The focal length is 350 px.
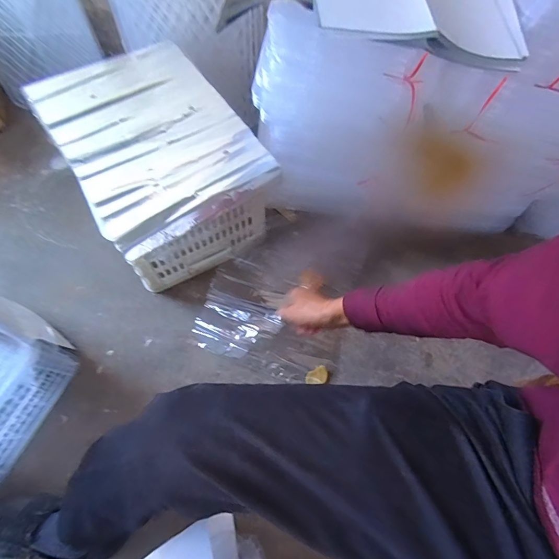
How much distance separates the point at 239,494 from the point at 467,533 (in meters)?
0.234

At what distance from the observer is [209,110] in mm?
773

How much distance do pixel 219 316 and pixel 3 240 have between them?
58.6 cm

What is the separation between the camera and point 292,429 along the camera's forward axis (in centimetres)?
38.1

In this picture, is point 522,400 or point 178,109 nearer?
point 522,400

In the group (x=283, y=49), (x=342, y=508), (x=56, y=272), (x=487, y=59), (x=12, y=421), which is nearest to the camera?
(x=342, y=508)

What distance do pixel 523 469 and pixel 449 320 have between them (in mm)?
170

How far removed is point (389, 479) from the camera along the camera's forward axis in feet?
1.214

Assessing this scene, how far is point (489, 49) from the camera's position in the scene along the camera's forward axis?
54.4cm

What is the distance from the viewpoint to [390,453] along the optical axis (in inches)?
14.77

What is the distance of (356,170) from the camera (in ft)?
2.597

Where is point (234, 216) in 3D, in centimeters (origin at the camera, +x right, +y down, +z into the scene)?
(-10.0, -14.2, 79.0)

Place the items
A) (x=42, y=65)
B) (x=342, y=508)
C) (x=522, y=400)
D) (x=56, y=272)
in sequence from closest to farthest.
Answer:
(x=342, y=508)
(x=522, y=400)
(x=56, y=272)
(x=42, y=65)

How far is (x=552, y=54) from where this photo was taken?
0.512 meters

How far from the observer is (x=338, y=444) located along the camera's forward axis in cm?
37.9

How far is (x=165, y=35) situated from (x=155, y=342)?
748 mm

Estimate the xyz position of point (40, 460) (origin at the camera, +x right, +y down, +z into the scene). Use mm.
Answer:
(-495, 375, 730)

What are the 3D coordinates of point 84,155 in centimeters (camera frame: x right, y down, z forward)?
(-39.2, -24.8, 70.8)

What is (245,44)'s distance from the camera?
2.982ft

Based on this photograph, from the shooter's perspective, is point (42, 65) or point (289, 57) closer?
point (289, 57)

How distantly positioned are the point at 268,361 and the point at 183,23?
82.1 cm

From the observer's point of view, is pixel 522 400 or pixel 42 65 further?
pixel 42 65

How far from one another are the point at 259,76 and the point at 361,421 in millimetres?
616
